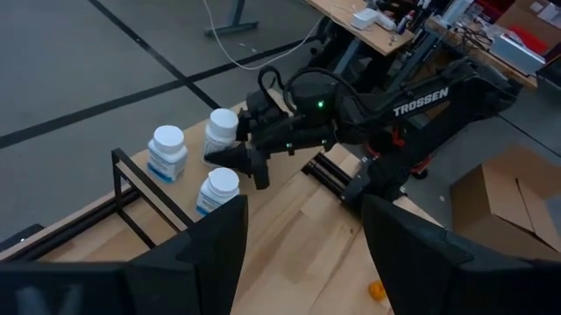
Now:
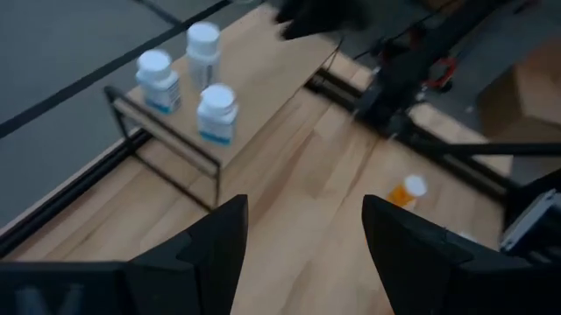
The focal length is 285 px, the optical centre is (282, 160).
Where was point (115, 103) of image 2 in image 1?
[118, 164]
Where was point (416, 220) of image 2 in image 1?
on the gripper
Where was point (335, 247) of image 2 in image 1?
out of view
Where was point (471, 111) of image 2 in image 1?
[444, 200]
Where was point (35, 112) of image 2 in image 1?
[16, 138]
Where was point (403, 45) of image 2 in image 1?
[386, 131]
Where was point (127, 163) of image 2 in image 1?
[111, 219]
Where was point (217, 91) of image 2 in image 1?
[224, 173]
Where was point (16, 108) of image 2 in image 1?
out of view
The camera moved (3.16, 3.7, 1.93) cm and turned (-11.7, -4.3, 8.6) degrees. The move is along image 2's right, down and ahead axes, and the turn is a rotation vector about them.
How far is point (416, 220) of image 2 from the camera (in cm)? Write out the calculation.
Same point in image 1: it moves with the camera, so can't triangulate
Depth ≈ 8.2 cm
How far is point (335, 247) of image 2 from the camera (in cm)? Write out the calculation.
Same point in image 1: out of view, so can't triangulate
Depth ≈ 53.2 cm
